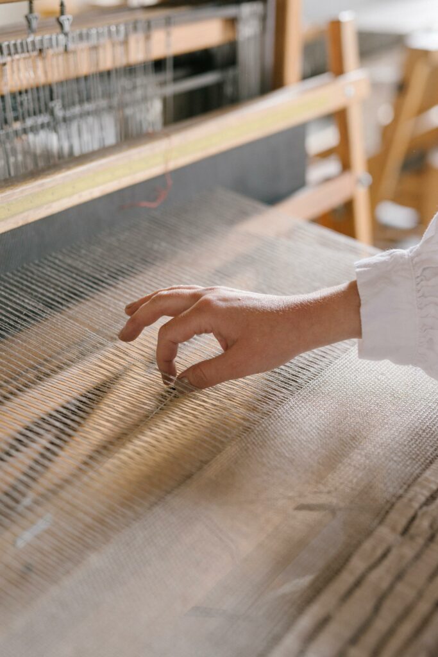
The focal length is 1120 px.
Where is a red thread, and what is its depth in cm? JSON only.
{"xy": [159, 197], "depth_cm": 128.6}
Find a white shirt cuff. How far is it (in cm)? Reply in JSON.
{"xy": [387, 308], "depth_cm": 95.8}
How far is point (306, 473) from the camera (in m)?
0.908
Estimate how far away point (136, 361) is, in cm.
101.7
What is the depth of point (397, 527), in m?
0.865
